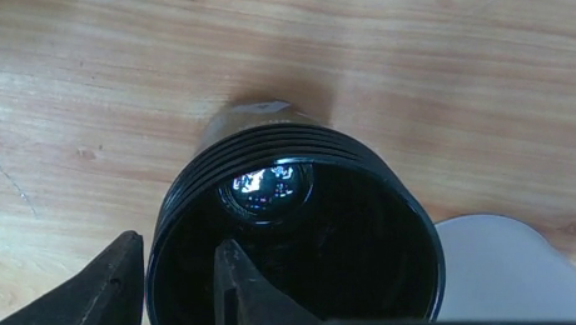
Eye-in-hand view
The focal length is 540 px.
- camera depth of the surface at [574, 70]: 28 centimetres.
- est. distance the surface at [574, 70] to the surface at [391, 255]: 16 centimetres.
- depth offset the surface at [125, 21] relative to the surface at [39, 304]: 16 centimetres.
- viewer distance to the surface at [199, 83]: 26 centimetres.
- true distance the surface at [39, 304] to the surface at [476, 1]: 24 centimetres.
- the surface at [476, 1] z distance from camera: 27 centimetres.
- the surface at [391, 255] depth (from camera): 19 centimetres.
